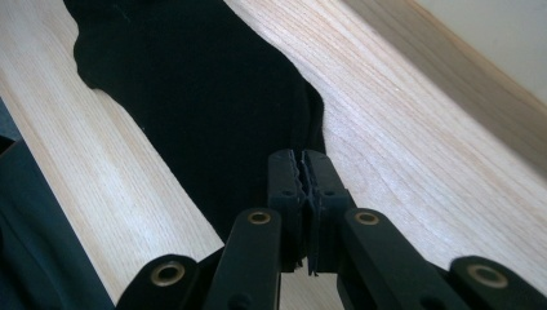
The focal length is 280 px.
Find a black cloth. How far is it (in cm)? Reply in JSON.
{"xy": [219, 100], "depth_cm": 14.1}
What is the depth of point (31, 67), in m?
0.180
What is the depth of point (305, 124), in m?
0.124
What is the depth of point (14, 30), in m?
0.189
